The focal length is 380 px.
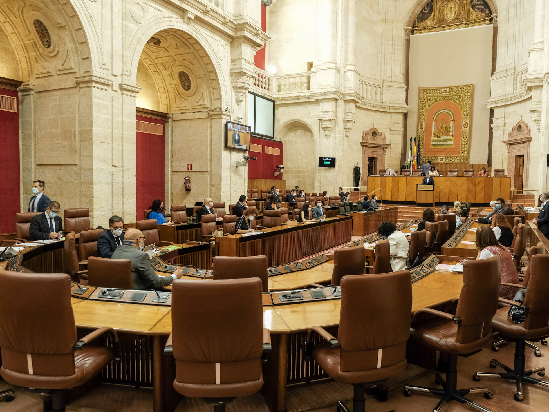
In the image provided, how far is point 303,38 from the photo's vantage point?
1800 cm

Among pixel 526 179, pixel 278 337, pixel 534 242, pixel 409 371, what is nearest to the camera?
pixel 278 337

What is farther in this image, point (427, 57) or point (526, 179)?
point (427, 57)

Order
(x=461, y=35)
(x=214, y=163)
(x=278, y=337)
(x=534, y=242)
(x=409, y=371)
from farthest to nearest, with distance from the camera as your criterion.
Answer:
1. (x=461, y=35)
2. (x=214, y=163)
3. (x=534, y=242)
4. (x=409, y=371)
5. (x=278, y=337)

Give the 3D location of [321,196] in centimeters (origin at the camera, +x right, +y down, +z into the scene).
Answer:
(190, -38, 1552)

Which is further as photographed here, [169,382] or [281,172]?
[281,172]

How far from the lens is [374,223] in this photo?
12.5 m

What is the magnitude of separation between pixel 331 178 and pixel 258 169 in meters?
3.37

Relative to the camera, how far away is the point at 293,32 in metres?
18.2

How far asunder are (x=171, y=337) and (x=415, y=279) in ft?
7.92

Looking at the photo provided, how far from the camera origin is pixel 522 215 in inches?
327

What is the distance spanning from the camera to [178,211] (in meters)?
8.10

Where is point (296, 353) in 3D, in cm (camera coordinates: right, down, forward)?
(16, 108, 284)

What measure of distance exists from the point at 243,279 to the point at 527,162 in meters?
17.1

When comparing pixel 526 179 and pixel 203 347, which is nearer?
pixel 203 347

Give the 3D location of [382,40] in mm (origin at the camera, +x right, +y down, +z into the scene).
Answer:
(5425, -8297, 19295)

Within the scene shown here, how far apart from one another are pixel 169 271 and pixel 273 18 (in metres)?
17.6

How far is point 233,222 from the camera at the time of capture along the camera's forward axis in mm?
7197

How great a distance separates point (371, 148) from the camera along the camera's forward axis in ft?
63.3

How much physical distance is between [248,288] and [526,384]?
2.57 metres

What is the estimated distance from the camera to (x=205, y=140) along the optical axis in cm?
1133

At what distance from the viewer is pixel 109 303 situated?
2806 millimetres

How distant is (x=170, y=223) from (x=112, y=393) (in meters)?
4.81
